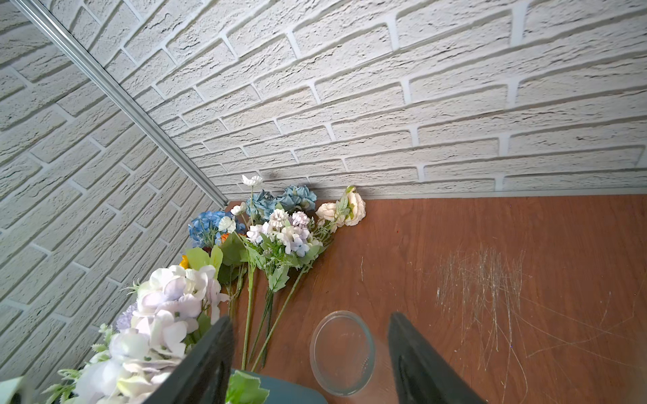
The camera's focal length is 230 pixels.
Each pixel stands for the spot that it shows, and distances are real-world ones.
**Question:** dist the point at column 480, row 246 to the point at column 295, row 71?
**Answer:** 18.4 inches

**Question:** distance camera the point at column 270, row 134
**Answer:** 24.1 inches

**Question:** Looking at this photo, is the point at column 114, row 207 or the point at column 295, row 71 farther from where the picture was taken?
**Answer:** The point at column 114, row 207

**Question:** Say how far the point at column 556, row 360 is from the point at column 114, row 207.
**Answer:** 39.6 inches

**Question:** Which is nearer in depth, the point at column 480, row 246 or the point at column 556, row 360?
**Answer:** The point at column 556, row 360

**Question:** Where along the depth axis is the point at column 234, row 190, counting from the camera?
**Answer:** 35.7 inches

